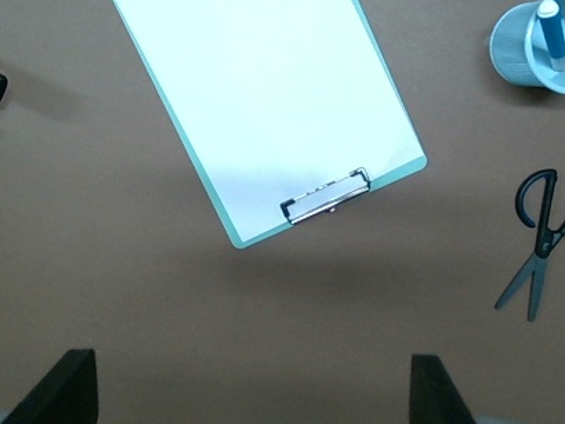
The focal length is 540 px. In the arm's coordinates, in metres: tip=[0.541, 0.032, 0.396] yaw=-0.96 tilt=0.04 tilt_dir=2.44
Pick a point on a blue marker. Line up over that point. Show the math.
Blue marker: at (551, 32)
Going straight down, the gripper lands at: (294, 181)
Error right in the image ≈ 0.220 m
Error up in the image ≈ 0.138 m
Image right, in the arm's axes = (cos(yaw), sin(yaw)) = (cos(-0.96), sin(-0.96)) = (0.574, -0.819)
Image up, in the arm's axes = (-sin(yaw), cos(yaw)) = (0.819, 0.574)
Move = error right × image right + error up × image up = 0.220 × (0.574, -0.819) + 0.138 × (0.819, 0.574) = (0.239, -0.101) m
New position = tip + move = (0.541, 0.032) + (0.239, -0.101) = (0.780, -0.069) m
Length of the move = √(0.239² + (-0.101)²) = 0.259 m
Already lined up (within 0.02 m)? 0.259 ≥ 0.02, so no
